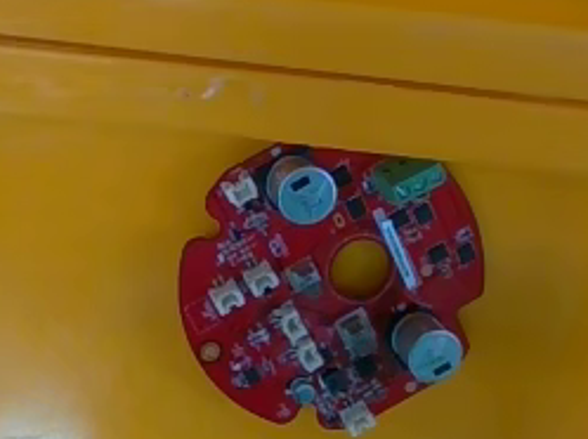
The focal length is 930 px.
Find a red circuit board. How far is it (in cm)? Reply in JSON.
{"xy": [440, 244], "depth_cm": 27.2}
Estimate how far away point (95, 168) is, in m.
0.27
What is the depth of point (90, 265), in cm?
27.7
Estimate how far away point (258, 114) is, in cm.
19.9
